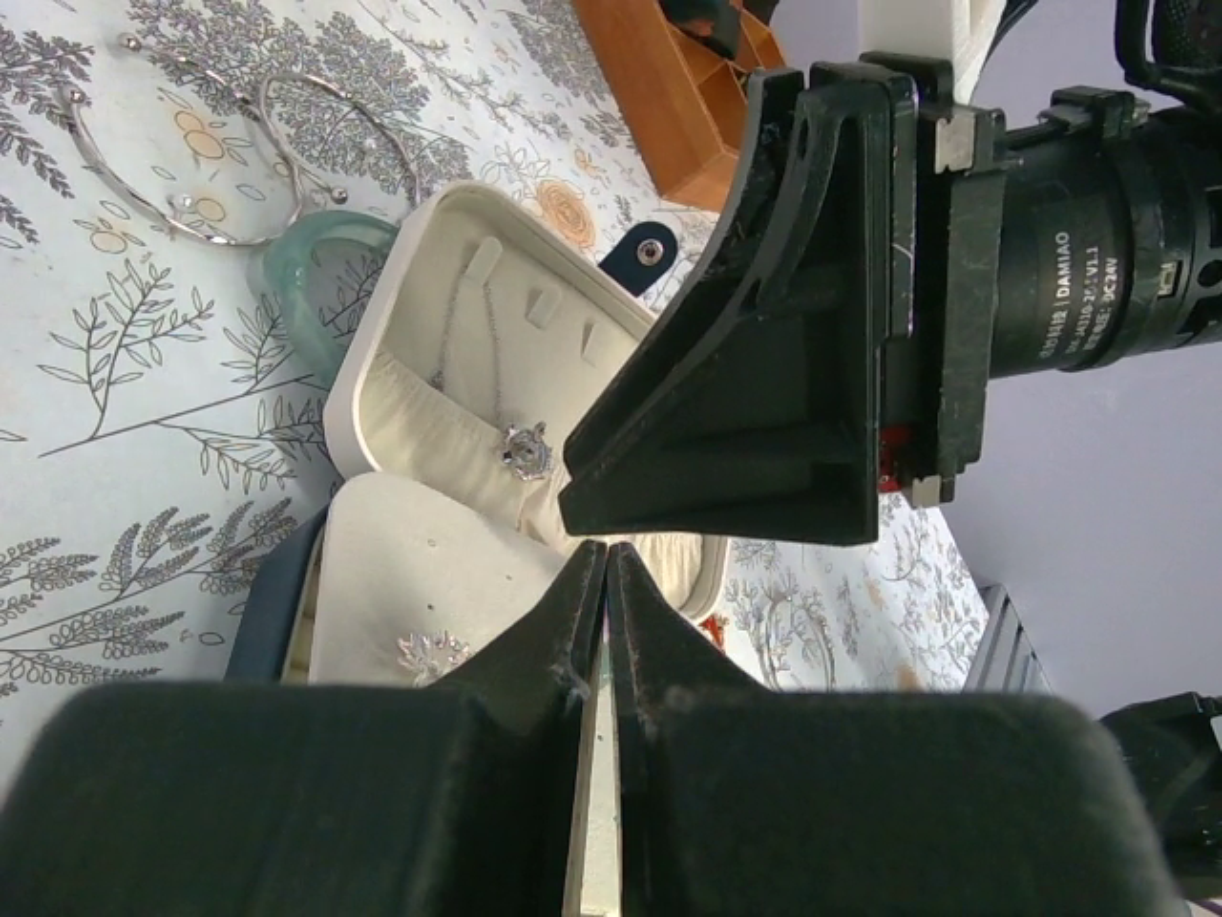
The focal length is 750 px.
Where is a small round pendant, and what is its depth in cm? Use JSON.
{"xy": [524, 453], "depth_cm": 24.0}
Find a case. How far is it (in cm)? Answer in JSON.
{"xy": [537, 325], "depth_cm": 25.7}
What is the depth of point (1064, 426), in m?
0.664
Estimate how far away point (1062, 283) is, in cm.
15.7
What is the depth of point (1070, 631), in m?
0.700
